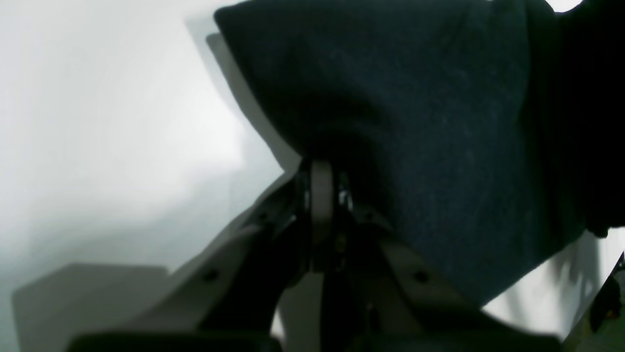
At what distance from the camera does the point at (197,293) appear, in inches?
approximately 2.3 inches
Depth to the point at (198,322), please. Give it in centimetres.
approximately 5.1 centimetres
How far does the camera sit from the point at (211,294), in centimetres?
approximately 5.8 centimetres
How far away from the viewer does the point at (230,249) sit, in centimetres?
approximately 7.2 centimetres
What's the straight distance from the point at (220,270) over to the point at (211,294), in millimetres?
approximately 8 millimetres
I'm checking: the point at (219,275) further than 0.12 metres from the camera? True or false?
false
